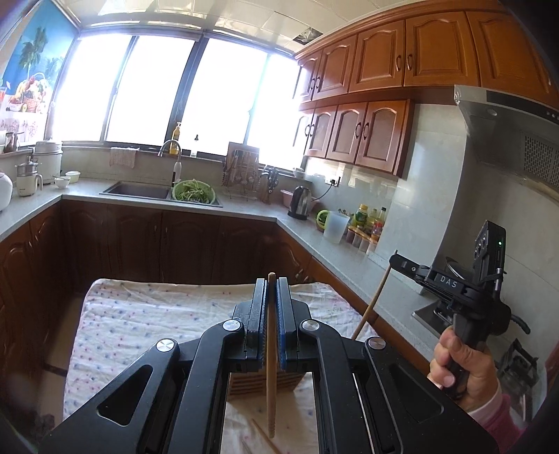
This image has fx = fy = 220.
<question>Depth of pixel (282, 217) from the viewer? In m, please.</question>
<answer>1.454</answer>
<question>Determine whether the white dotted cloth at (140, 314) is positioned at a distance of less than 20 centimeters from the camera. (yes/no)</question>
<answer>No</answer>
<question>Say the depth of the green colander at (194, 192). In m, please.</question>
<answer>1.396</answer>
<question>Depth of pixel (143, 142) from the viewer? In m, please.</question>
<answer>1.527</answer>
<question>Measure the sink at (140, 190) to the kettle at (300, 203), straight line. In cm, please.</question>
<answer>115.3</answer>
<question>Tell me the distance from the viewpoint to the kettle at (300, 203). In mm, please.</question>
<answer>1489</answer>
